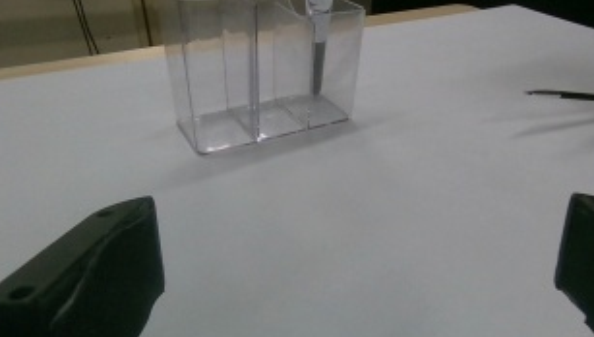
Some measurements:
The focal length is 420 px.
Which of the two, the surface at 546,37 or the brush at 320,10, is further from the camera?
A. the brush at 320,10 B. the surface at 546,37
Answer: B.
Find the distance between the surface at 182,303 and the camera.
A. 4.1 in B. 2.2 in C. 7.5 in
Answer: C.
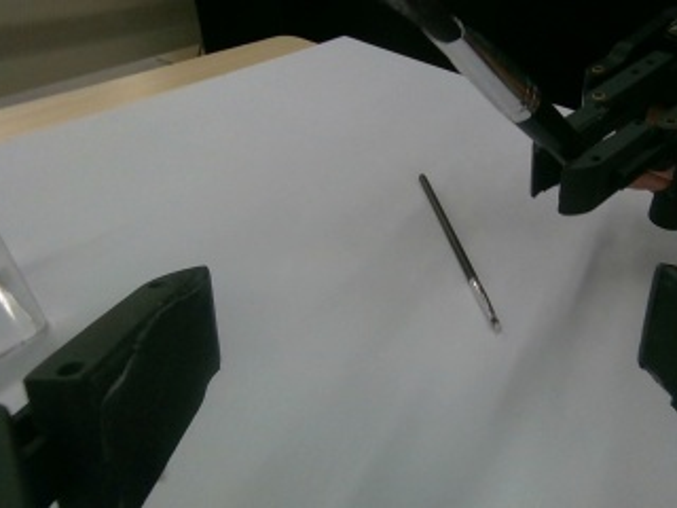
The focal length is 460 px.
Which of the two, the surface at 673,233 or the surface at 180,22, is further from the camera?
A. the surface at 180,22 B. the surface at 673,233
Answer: A.
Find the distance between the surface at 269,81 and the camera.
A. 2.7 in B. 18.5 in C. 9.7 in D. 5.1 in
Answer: B.
